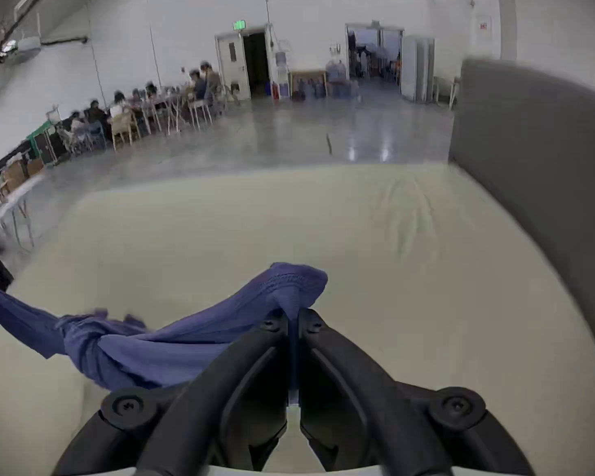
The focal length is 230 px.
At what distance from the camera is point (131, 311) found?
1.422 ft

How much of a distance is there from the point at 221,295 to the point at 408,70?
689.8 centimetres

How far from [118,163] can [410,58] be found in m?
6.979

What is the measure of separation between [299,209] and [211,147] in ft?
8.693

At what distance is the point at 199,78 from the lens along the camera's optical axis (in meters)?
3.734

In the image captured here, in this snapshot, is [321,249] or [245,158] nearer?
[321,249]

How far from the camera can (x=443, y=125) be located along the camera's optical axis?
322.8 centimetres

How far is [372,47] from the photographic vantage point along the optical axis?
5145 millimetres

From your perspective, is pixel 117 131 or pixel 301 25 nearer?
pixel 117 131

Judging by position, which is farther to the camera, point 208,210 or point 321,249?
point 208,210

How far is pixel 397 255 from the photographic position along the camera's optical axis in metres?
0.519

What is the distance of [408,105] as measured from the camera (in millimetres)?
4550

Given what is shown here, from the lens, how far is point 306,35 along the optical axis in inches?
179.82

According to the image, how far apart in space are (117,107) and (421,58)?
7.089 metres

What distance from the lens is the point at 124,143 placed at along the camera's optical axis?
13.171 ft

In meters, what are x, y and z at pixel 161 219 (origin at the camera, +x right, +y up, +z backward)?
(-0.464, 0.055, -0.705)

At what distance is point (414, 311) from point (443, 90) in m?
7.565

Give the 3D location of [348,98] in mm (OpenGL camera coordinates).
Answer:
(1302, 3470, -5049)

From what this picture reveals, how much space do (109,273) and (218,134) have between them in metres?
3.354

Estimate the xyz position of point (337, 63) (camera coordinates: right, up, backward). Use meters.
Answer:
(1.074, 4.539, -4.853)

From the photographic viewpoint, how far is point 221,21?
13.547 ft

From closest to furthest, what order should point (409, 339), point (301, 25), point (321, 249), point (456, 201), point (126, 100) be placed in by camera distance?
point (409, 339) → point (321, 249) → point (456, 201) → point (126, 100) → point (301, 25)

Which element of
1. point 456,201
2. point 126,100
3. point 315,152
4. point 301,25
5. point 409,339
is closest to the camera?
point 409,339
